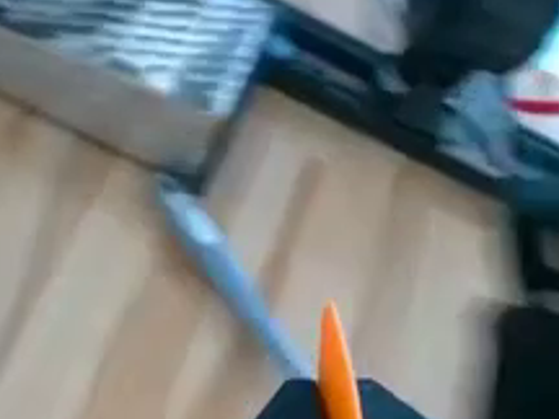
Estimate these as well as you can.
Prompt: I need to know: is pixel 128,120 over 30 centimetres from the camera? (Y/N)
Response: Y

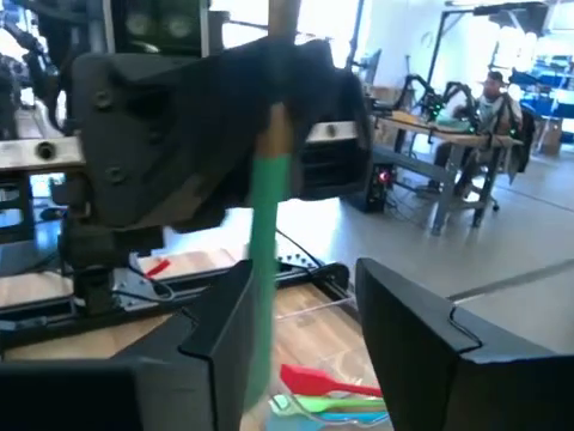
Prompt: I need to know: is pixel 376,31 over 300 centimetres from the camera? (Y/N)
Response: Y

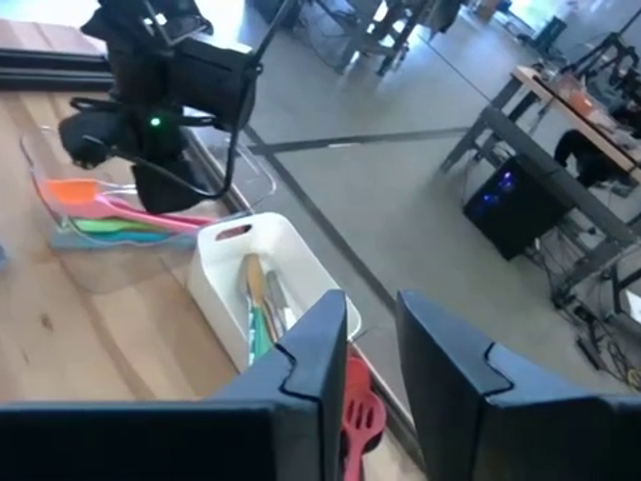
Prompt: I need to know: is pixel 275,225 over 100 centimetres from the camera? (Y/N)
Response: N

